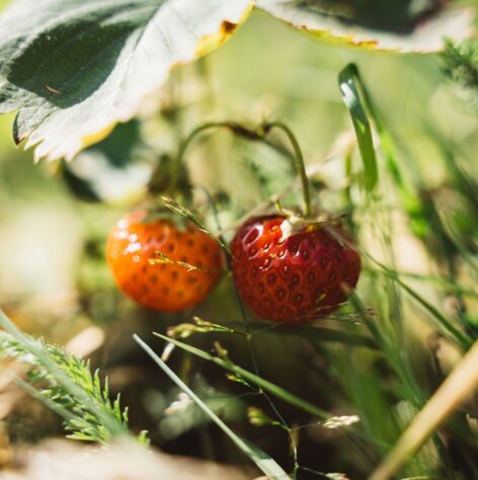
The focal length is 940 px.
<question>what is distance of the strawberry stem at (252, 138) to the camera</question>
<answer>about 167 mm</answer>
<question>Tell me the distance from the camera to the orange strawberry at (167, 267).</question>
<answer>about 158 mm</answer>
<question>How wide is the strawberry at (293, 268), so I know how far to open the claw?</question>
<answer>about 20 mm</answer>
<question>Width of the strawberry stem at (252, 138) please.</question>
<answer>about 21 mm</answer>
